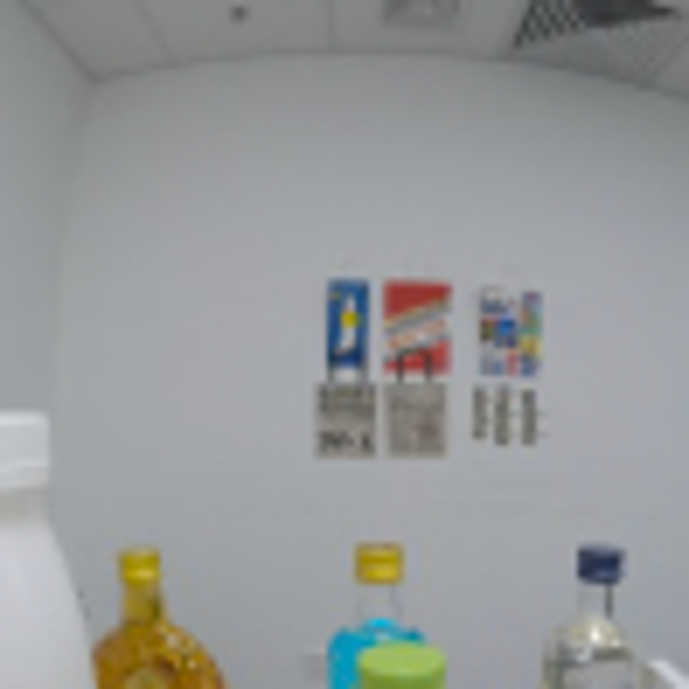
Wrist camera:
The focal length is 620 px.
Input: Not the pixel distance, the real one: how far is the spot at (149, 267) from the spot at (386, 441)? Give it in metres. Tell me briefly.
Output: roughly 0.99 meters
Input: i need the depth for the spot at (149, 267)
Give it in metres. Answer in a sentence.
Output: The camera is 1.99 meters from the spot at (149, 267).
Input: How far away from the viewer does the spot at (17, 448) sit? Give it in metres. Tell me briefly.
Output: 0.12 meters or so.
